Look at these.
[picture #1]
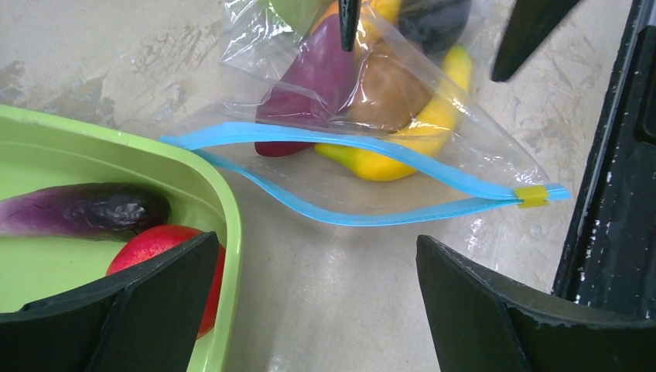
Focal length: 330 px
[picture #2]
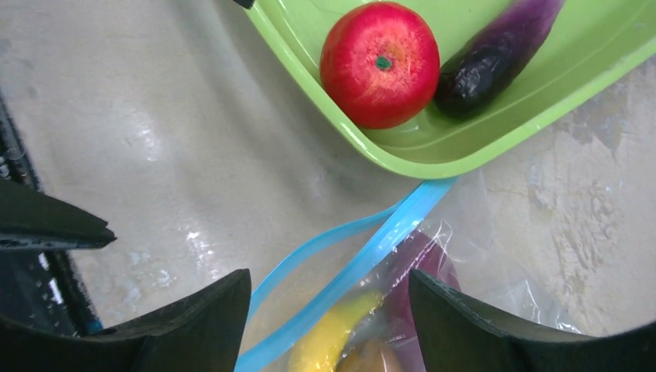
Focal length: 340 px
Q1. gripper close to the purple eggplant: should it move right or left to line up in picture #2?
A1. Right.

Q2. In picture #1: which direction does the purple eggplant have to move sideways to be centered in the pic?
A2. Right.

